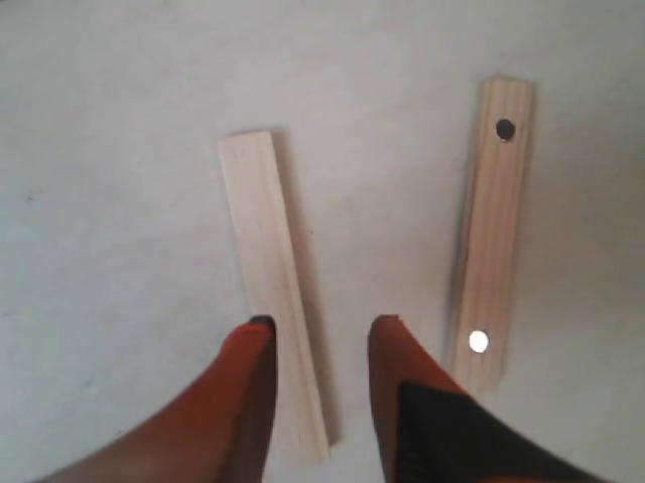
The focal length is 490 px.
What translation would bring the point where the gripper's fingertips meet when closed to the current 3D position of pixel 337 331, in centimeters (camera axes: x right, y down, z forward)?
(0.4, 0.8, 5.8)

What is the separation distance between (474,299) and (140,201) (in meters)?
0.123

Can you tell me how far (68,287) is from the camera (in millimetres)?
160

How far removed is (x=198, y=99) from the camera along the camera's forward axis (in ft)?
0.550

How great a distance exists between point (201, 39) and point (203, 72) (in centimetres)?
1.1

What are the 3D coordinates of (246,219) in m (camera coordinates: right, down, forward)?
(-0.026, 0.000, 0.170)

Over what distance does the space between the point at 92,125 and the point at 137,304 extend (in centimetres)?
6.0

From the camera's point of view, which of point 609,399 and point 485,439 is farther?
point 609,399

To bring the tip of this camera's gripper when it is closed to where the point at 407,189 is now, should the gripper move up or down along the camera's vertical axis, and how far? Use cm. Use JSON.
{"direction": "up", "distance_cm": 4.3}

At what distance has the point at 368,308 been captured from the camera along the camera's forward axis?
0.589 ft

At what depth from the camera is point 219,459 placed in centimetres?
6.3

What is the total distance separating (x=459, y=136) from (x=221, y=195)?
90 mm

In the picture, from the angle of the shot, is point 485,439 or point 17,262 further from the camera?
point 17,262

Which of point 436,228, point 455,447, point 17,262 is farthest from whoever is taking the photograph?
point 436,228

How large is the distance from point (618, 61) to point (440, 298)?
4.66 inches

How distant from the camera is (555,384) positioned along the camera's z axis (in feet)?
0.638

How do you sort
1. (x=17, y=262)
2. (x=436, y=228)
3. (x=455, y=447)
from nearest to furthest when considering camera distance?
(x=455, y=447) → (x=17, y=262) → (x=436, y=228)

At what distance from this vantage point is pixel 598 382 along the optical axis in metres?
0.198

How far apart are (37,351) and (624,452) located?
0.222 metres

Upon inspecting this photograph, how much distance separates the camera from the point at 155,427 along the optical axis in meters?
0.072

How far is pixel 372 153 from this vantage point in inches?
7.07

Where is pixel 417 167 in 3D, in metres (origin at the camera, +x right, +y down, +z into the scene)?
(0.036, -0.019, 0.183)

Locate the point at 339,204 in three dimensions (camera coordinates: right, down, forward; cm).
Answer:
(0.6, -0.5, 17.7)

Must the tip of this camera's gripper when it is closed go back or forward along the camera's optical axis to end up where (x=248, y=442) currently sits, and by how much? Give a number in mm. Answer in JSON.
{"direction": "back", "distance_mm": 37}

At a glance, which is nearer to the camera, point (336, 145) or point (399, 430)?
point (399, 430)

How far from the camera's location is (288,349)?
17.4 cm

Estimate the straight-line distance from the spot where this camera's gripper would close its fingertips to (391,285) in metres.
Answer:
0.067
